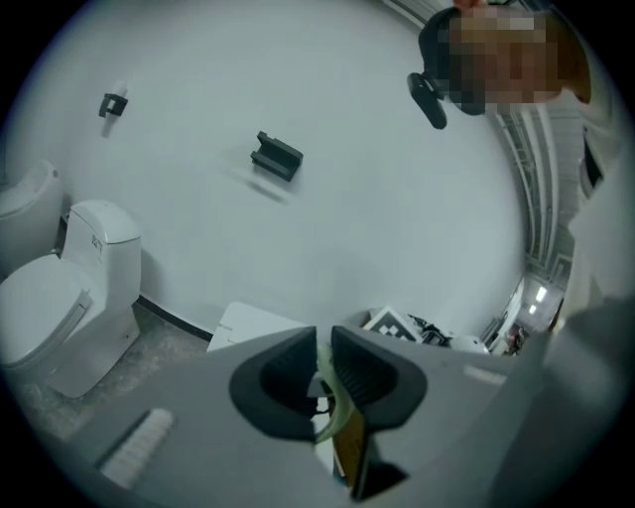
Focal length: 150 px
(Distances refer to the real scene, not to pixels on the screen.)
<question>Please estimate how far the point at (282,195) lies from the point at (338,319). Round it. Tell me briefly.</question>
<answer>29 inches</answer>
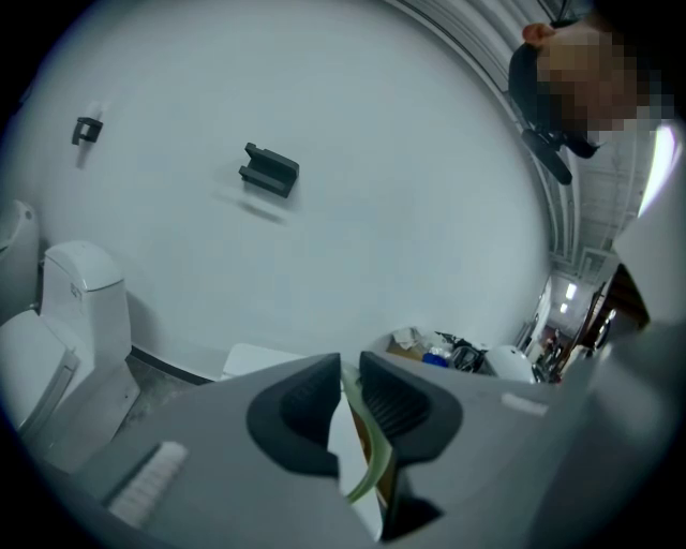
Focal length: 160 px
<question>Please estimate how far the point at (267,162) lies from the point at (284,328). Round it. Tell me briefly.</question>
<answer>25 inches</answer>
